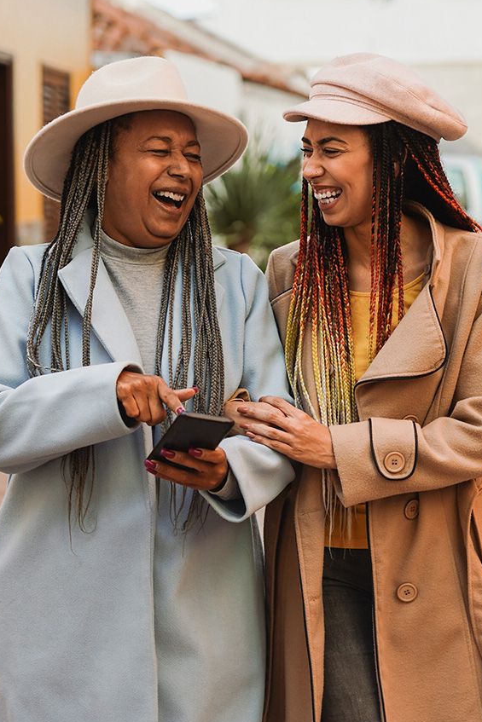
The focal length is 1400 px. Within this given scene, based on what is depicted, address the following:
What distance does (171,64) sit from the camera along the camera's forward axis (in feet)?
9.45

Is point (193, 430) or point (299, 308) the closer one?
point (193, 430)

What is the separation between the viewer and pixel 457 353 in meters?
2.81

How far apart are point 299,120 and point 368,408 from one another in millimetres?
648

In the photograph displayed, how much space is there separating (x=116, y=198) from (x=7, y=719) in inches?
41.0

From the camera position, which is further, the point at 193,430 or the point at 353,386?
the point at 353,386

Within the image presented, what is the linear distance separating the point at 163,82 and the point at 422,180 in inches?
23.6

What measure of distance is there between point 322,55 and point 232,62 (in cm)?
921

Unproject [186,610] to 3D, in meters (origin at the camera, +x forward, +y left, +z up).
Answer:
(2.72, 0.11, -0.48)

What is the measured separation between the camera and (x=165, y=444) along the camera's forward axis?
2451 millimetres

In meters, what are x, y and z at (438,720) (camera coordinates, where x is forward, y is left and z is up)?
(2.92, -0.41, -0.75)

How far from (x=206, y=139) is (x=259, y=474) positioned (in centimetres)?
73

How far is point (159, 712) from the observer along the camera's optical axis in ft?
8.95

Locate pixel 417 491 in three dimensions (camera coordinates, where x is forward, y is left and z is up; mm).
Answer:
(2823, -356, -263)

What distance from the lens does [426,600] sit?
2.89 m

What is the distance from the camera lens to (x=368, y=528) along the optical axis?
2.87 m

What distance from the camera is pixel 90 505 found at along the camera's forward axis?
2.68 metres

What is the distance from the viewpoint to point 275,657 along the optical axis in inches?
117

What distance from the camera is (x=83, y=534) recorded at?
2.67 metres

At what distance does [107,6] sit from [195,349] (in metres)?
12.8
